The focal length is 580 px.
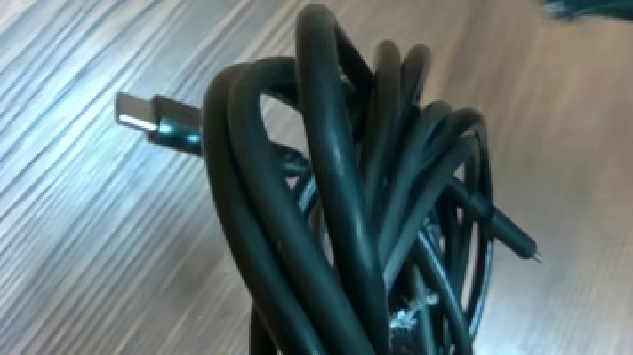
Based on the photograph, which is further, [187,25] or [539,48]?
[539,48]

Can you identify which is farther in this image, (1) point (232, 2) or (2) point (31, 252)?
(1) point (232, 2)

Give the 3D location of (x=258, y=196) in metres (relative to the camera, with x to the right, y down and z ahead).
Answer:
(-0.008, 0.003, 0.087)

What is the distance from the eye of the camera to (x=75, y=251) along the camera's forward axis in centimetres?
23.1

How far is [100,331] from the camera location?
22.9 cm

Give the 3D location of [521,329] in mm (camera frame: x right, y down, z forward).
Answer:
(102, 76, 282)

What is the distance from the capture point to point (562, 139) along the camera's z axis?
0.305m

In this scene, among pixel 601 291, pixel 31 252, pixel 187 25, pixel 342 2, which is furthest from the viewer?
pixel 601 291

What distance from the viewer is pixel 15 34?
23.4 centimetres

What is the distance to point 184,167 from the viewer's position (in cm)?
24.6

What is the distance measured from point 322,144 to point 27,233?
173mm

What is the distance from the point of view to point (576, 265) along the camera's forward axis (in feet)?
0.974

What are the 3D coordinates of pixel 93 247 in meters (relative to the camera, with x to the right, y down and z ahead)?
(-0.085, 0.027, 0.233)

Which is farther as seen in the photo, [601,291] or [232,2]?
[601,291]

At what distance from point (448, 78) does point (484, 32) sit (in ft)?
0.119

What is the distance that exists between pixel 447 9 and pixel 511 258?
132 mm

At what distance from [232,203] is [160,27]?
0.602 feet

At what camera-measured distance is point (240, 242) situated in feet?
0.291

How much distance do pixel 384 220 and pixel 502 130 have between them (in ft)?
0.692

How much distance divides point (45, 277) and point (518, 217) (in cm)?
21.5

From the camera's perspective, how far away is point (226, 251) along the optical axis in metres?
0.247

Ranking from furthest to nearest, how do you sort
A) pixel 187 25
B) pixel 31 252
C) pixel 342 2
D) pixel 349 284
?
pixel 342 2, pixel 187 25, pixel 31 252, pixel 349 284

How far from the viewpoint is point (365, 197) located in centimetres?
9.4
